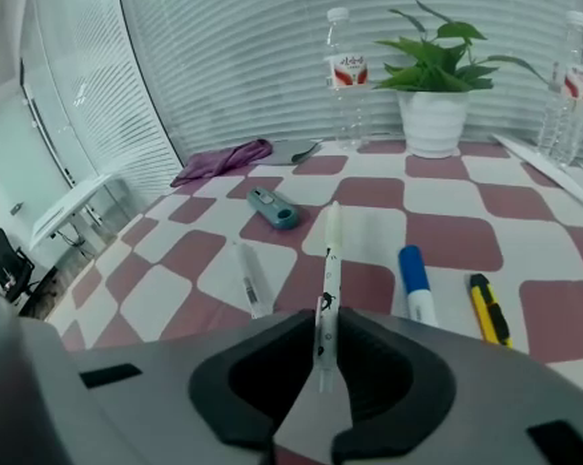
Locate the blue marker with one point.

414,282

Point to a small grey-blue gadget.

268,205

Locate a purple cloth and estimate the distance from the camera (mm).

221,160, 399 millimeters

The yellow cutter at pixel 486,310 is how far from the camera?

About 86 millimeters

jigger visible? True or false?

False

